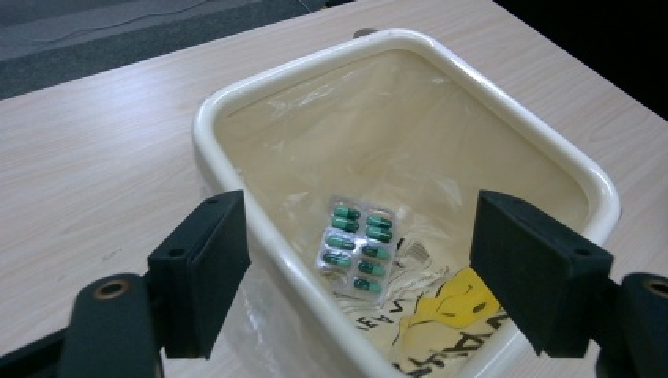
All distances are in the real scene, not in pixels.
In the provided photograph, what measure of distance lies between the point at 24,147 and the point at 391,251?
12.96 inches

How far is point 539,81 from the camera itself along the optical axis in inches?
17.48

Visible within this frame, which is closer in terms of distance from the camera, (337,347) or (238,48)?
(337,347)

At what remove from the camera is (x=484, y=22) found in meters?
0.500

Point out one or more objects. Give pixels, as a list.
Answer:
- printed wrapper [441,314]

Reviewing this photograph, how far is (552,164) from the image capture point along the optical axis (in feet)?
0.586

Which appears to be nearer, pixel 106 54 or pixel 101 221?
pixel 101 221

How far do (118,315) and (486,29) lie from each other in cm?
56.3

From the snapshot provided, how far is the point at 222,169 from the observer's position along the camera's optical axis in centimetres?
13.3

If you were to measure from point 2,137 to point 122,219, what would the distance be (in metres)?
0.143

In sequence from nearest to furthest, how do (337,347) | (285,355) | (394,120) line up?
(337,347) → (285,355) → (394,120)

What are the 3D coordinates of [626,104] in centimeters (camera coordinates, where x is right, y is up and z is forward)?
(38.0, 11.0, 44.2)

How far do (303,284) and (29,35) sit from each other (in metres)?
1.755

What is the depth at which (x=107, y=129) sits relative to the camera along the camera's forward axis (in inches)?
12.54

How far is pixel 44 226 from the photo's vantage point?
0.869 ft

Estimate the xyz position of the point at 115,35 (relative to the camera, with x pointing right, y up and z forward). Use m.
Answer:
(-0.873, 0.615, 1.355)

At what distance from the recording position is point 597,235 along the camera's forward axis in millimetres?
146

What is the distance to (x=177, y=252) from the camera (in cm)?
6.8
